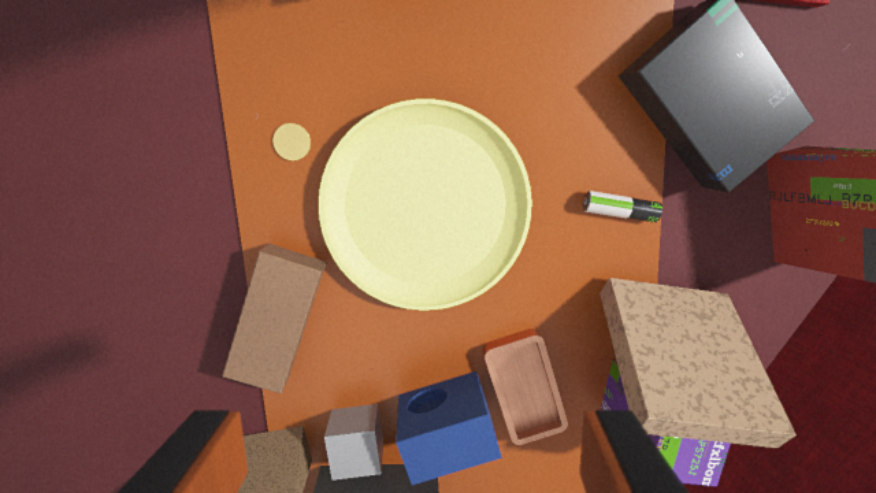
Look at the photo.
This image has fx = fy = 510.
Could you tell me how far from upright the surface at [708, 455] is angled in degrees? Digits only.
90
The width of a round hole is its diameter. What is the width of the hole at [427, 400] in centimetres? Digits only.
3
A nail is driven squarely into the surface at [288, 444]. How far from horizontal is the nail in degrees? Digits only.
23
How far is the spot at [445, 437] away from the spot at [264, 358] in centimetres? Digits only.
13
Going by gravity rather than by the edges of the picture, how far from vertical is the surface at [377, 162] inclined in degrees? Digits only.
90
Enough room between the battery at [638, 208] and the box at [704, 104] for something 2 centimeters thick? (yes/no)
Yes
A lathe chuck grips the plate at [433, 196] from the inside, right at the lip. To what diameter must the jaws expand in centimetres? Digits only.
13
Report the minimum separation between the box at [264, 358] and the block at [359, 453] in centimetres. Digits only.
4
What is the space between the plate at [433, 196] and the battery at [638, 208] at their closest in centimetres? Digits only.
4
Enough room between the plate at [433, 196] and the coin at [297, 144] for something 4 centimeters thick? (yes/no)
No
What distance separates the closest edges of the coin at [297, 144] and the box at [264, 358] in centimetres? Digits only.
6
